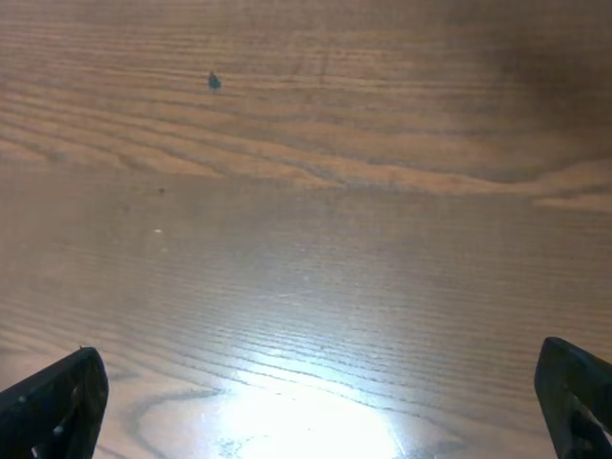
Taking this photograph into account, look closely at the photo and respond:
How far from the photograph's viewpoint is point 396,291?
326mm

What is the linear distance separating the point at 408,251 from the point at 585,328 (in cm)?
13.2

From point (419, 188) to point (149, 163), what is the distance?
0.234 metres

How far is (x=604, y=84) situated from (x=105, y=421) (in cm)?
48.4

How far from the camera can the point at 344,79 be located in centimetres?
34.2

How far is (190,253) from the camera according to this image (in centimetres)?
36.8

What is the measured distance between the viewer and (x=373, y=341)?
0.328 metres

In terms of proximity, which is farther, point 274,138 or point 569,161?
point 274,138

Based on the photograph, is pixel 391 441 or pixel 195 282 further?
pixel 195 282

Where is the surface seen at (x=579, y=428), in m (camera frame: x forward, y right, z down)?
(0.082, 0.053, 0.039)

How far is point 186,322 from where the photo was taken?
36.6cm

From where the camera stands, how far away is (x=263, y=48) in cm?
35.9

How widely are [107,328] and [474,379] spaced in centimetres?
31.1

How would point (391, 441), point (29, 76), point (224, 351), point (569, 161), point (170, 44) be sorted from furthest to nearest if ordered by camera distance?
point (29, 76)
point (170, 44)
point (224, 351)
point (391, 441)
point (569, 161)

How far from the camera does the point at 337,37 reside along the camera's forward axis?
0.344 m

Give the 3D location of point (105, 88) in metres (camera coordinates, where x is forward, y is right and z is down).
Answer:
(0.395, -0.185, -0.130)

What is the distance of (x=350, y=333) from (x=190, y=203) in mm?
174

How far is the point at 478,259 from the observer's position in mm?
313

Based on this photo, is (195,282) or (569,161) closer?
(569,161)

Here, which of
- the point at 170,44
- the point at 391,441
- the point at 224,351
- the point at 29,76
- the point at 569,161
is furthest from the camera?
the point at 29,76

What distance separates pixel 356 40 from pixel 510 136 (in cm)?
14.1

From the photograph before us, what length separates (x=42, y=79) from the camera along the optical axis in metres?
0.412

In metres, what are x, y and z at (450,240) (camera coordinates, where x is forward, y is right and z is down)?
(0.318, 0.109, 0.008)
